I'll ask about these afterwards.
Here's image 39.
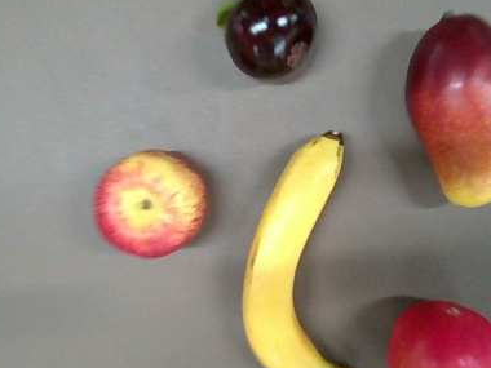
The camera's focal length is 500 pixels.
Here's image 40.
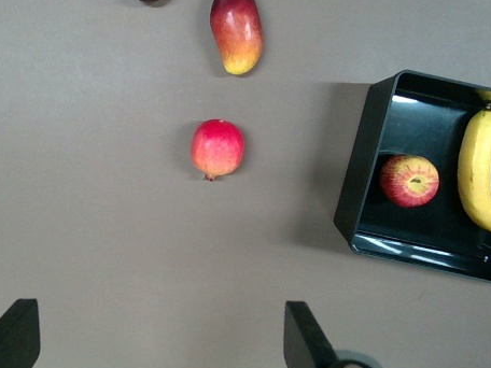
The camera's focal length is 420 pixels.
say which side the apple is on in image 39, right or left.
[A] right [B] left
B
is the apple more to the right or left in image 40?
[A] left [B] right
B
